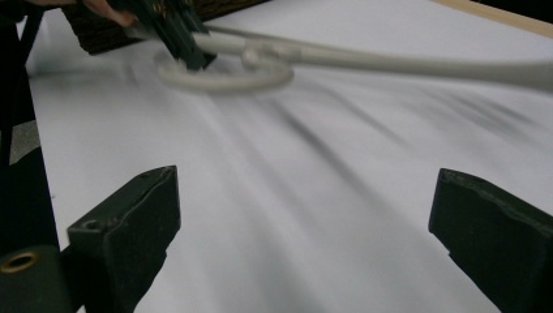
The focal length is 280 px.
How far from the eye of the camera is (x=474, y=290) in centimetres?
15.0

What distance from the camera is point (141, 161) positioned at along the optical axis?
0.230m

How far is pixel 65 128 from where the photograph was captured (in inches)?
10.44

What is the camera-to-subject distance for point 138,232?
0.225ft

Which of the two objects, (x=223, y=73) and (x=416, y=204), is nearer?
(x=416, y=204)

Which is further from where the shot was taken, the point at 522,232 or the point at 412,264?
the point at 412,264

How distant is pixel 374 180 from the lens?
200 mm

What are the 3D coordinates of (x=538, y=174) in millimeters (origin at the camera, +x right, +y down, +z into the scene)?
(181, 12, 194)

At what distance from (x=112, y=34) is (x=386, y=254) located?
1.260 ft

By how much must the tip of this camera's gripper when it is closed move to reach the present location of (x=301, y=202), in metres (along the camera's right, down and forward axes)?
(0.009, 0.023, 0.081)

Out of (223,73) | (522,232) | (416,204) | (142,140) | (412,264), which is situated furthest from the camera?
(223,73)

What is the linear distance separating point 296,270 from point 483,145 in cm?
17.2

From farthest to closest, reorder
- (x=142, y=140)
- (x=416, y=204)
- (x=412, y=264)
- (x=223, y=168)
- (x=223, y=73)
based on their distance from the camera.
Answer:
1. (x=223, y=73)
2. (x=142, y=140)
3. (x=223, y=168)
4. (x=416, y=204)
5. (x=412, y=264)

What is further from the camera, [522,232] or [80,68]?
[80,68]

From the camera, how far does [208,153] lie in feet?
0.755

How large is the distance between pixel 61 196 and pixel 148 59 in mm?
193

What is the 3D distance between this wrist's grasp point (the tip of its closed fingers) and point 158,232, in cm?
5.5

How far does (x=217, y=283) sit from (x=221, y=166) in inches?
3.46

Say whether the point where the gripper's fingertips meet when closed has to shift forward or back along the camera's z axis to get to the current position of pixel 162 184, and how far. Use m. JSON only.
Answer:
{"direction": "back", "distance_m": 0.033}

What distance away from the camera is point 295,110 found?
0.841 ft

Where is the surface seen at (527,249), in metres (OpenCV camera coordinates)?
(0.056, 0.020, 0.062)

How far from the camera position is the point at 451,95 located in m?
0.254

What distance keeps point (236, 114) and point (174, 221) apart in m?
0.182

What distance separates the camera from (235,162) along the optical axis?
221 millimetres

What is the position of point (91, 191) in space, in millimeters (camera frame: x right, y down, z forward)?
(-140, 26, 214)

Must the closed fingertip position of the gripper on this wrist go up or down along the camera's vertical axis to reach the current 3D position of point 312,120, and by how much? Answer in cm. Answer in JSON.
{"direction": "up", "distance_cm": 4.0}

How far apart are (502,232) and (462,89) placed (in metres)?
0.238
